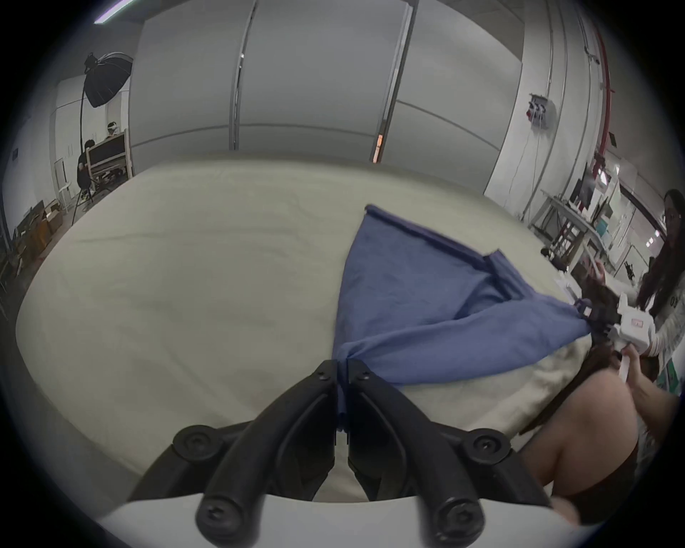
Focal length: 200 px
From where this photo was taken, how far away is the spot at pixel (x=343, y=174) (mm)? 622 mm
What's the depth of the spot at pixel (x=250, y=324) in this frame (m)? 0.193 m
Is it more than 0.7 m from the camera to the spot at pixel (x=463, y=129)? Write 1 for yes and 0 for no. 1
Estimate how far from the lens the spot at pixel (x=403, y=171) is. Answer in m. 0.899 m
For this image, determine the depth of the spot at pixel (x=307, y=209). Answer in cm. 38.7 cm
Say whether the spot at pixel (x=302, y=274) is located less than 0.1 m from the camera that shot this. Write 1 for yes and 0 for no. 0
